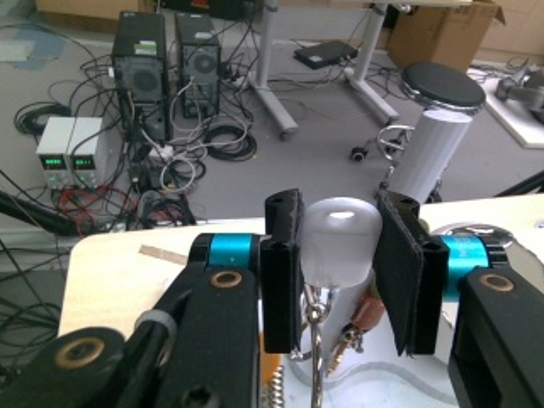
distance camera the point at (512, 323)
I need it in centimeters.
5.5 centimeters
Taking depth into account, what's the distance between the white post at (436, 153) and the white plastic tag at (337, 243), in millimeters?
89 millimeters
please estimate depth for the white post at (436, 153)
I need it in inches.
6.3 inches
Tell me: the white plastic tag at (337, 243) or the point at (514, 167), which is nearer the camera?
The white plastic tag at (337, 243)
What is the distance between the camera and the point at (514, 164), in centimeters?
180.2 centimeters
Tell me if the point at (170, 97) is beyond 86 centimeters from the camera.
Yes
